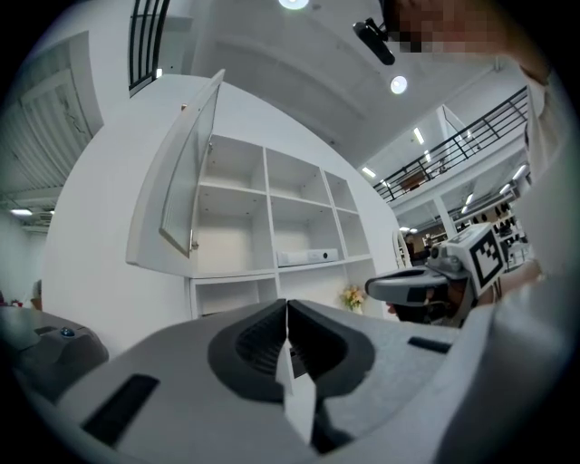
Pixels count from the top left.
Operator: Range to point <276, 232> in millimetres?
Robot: I'd estimate 794 millimetres.
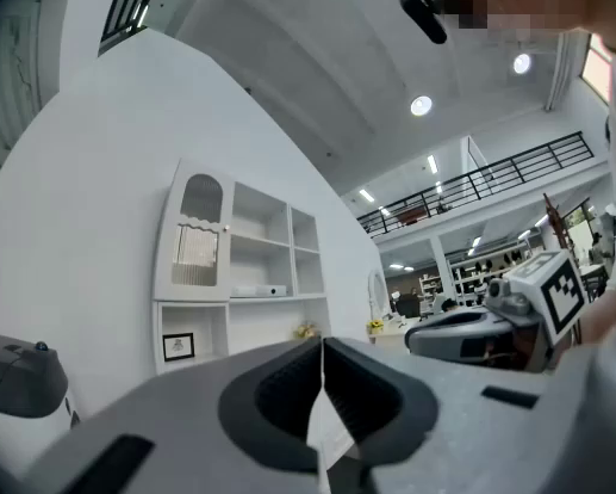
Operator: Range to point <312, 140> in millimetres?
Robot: I'd estimate 4761 millimetres.
